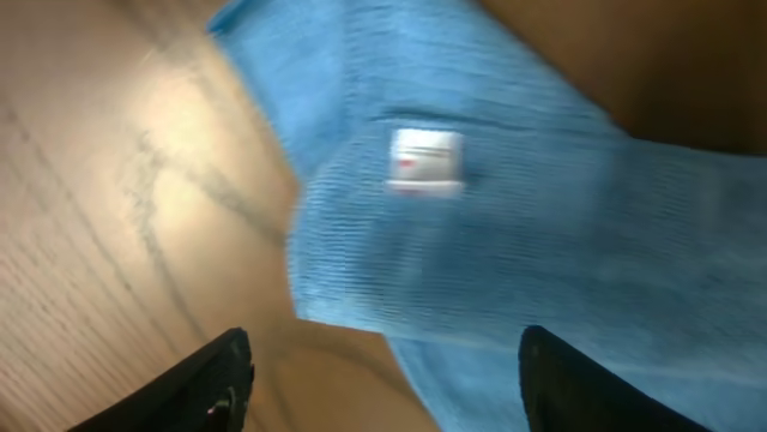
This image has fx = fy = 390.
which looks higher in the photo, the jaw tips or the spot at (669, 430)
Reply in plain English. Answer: In the photo, the jaw tips appear higher than the spot at (669, 430).
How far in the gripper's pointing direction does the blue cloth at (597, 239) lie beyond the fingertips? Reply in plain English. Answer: Approx. 53 mm.
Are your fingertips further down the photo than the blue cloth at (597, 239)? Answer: Yes.
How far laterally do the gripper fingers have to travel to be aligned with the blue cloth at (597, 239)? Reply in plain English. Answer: Maybe 79 mm right.
